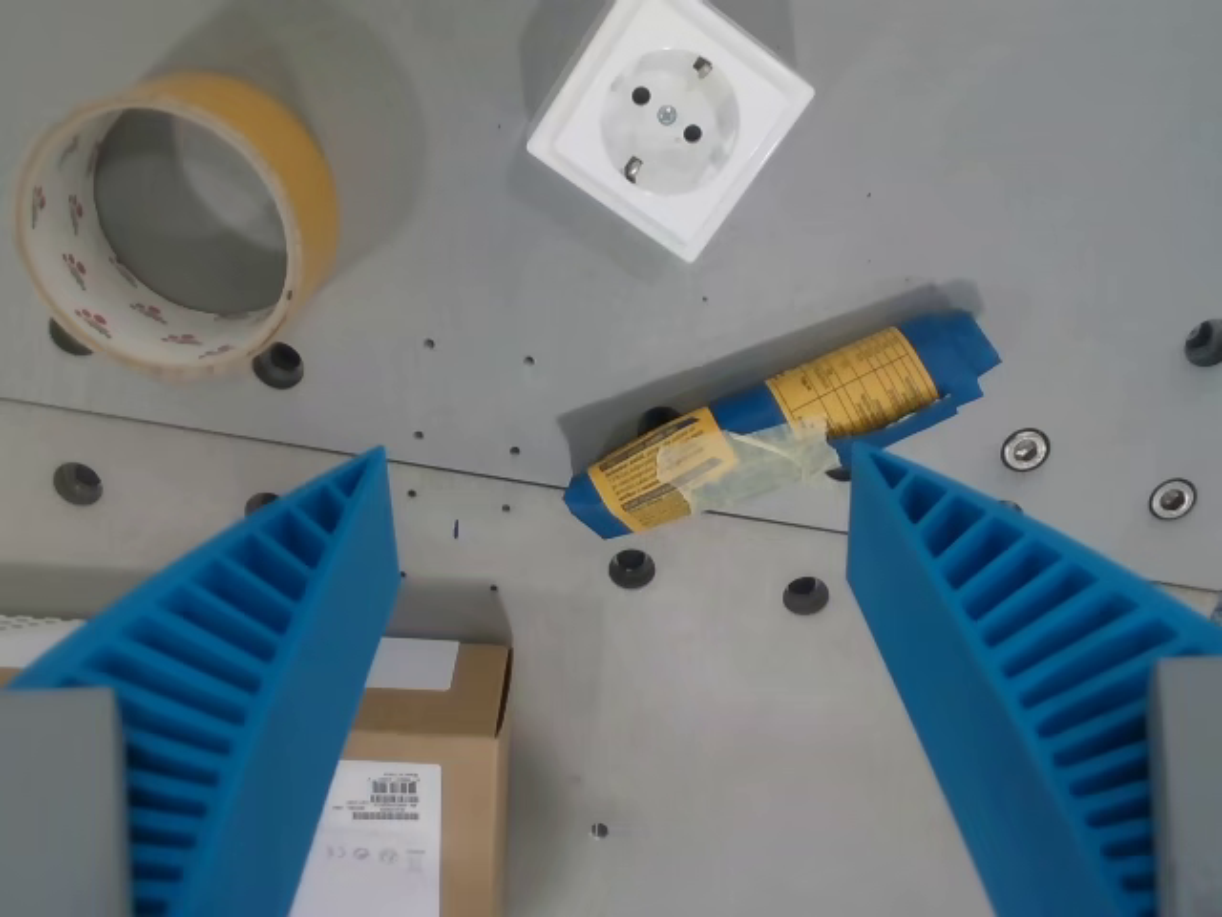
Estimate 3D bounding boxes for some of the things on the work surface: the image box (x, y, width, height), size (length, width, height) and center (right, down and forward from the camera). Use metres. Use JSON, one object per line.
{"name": "yellow tape roll", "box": [15, 73, 323, 305], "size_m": [0.089, 0.082, 0.051], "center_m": [-0.132, -0.075, 0.368]}
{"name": "blue yellow wrapped package", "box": [565, 311, 436, 228], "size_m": [0.150, 0.034, 0.035], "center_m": [0.058, -0.013, 0.406]}

